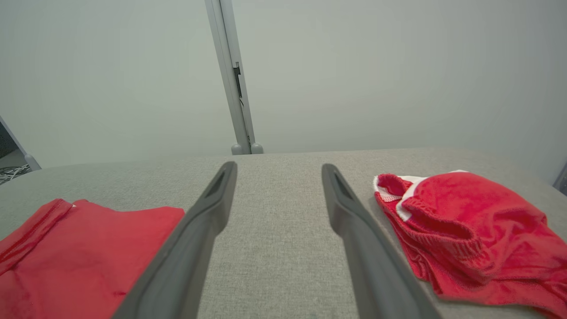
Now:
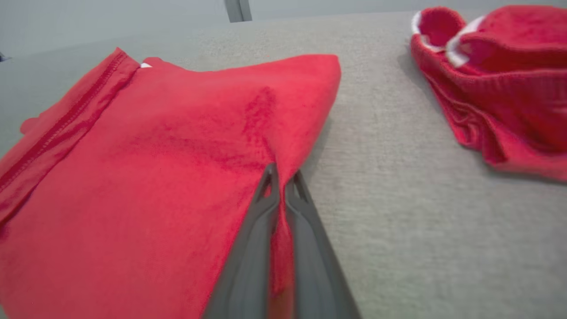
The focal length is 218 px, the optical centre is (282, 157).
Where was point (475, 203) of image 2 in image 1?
out of view
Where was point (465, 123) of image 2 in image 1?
[417, 261]
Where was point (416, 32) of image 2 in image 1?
[376, 189]
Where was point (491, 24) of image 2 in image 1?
[422, 191]
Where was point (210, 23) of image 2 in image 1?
[221, 142]
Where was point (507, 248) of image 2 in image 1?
out of view
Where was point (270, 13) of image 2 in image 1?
[270, 137]
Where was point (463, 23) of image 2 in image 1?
[407, 186]
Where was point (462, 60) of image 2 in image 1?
[407, 216]
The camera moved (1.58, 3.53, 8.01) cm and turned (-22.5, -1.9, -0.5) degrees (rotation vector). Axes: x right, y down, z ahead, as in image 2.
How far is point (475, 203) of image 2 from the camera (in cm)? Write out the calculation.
Match in image 1: out of view, so can't triangulate
Depth by eye: about 11.0 cm
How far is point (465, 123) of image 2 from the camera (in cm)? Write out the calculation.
Match in image 1: (417, 261)
Lens distortion: small
Corrected for the turn = (417, 261) rotated by (22.5, 1.9, 0.5) degrees = (413, 171)
Parallax in x = 413 - 465 = -52 px
Pixels from centre = 413 - 282 = 131 px
Depth = (focal length * move right - pixels from centre * move ahead) / parallax = (218 * 1.58 - 131 * 8.01) / (-52) = (344.44 - 1049.31) / (-52) = -704.87 / (-52) = 13.6 cm
